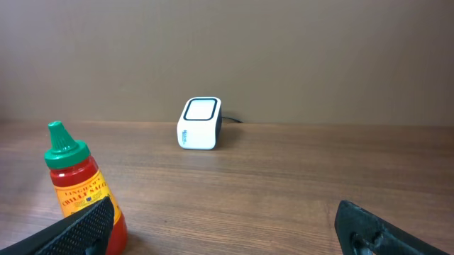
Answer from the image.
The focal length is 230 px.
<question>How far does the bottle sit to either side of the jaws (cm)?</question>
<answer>Left 15.2 cm.</answer>
